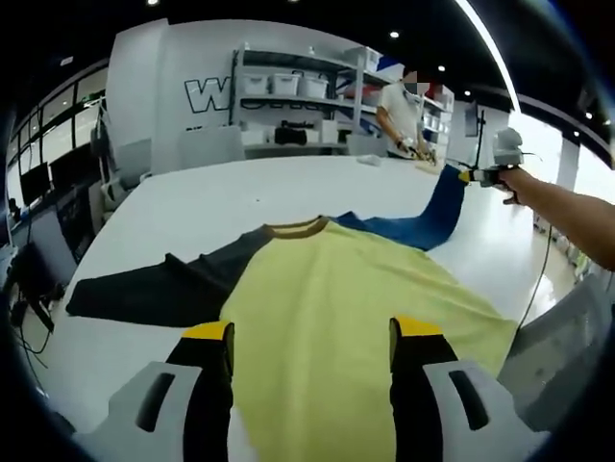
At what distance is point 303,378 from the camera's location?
0.15 m

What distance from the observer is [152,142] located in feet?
5.44

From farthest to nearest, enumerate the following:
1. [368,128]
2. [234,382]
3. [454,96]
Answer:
[454,96], [368,128], [234,382]

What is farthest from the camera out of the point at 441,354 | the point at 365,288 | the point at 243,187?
the point at 243,187

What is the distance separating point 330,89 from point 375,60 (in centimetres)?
87.6

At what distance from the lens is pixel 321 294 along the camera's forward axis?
0.25m

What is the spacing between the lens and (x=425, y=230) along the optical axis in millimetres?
421

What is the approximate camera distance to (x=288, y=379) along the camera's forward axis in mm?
149

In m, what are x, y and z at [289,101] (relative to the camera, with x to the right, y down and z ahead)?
(-0.297, -1.696, 2.291)

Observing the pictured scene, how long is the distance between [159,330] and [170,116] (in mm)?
2599

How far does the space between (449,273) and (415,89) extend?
1.65 metres

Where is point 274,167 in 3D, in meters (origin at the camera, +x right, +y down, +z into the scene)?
(-0.163, -0.270, 0.840)

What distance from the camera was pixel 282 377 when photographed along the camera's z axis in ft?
0.49

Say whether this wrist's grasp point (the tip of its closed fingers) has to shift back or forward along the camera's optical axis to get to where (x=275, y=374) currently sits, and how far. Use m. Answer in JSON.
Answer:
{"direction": "forward", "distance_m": 0.028}

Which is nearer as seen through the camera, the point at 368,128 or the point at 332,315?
the point at 332,315

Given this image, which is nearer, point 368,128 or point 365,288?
point 365,288

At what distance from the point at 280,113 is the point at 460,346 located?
288.2 centimetres

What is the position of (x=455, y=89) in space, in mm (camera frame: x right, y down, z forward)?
(3812, -3783, 3426)

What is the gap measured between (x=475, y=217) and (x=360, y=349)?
0.65 m

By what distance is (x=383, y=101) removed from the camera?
1.34 m

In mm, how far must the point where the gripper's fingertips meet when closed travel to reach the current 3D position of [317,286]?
136

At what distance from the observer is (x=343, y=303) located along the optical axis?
237mm

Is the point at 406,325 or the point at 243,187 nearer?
the point at 406,325

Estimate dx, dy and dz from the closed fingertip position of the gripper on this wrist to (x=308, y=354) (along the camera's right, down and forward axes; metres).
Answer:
(-0.001, 0.071, 0.051)

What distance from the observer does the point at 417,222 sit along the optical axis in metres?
0.45

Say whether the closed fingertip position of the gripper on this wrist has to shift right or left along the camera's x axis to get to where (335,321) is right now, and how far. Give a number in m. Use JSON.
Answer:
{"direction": "right", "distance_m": 0.029}

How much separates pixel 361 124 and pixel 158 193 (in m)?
3.27
